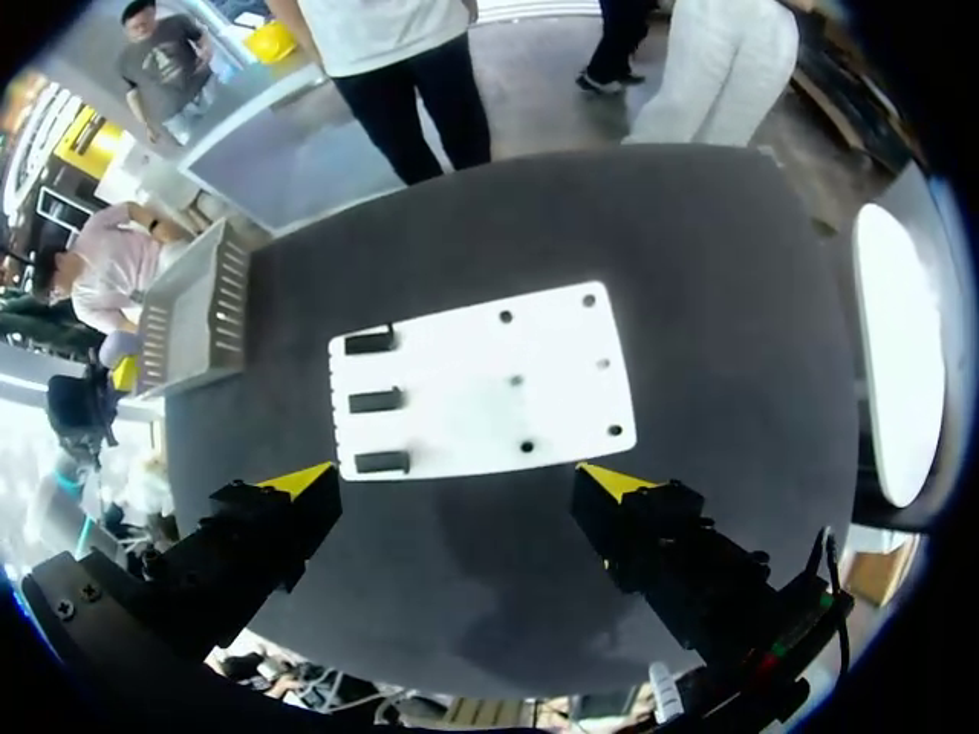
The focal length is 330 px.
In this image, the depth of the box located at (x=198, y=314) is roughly 0.441 metres.
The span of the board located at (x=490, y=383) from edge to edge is 0.158 metres.
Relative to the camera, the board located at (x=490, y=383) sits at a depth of 0.294 metres.
